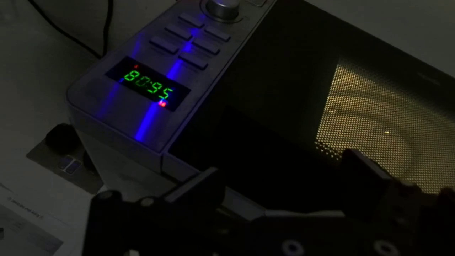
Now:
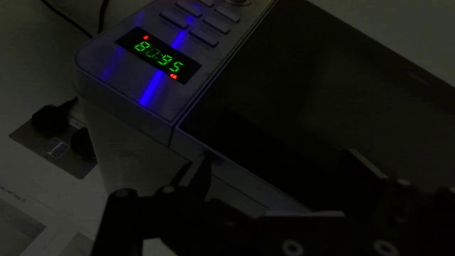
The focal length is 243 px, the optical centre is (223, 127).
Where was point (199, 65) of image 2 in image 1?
[189, 90]
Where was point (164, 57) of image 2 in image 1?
[154, 84]
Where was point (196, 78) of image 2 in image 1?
[185, 104]
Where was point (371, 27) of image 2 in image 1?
[370, 30]
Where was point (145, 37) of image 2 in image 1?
[135, 65]
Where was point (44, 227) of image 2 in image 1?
[61, 242]
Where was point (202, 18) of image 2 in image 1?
[192, 40]
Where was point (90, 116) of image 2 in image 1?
[88, 145]
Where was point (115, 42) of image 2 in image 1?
[105, 74]
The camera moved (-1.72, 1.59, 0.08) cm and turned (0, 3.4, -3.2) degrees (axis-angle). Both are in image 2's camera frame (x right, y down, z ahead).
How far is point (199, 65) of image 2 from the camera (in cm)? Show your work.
Match in image 1: (189, 90)
Lens distortion: small
Corrected for the turn = (189, 90) rotated by (0, -3.4, 3.2) degrees = (176, 87)
Parallax in x = 176 - 199 = -23 px
Pixels from centre = 176 - 223 = -47 px
Depth = (focal length × move right - pixels from centre × move ahead) / parallax = (243 × (-1.72) - (-47) × 0.08) / (-23) = (-417.96 - (-3.76)) / (-23) = -414.2 / (-23) = 18.0 cm
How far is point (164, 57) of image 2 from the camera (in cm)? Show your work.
Match in image 1: (154, 84)
Lens distortion: small
Corrected for the turn = (154, 84) rotated by (0, -3.4, 3.2) degrees = (141, 79)
Parallax in x = 141 - 164 = -23 px
Pixels from centre = 141 - 223 = -82 px
Depth = (focal length × move right - pixels from centre × move ahead) / parallax = (243 × (-1.72) - (-82) × 0.08) / (-23) = (-417.96 - (-6.56)) / (-23) = -411.4 / (-23) = 17.9 cm
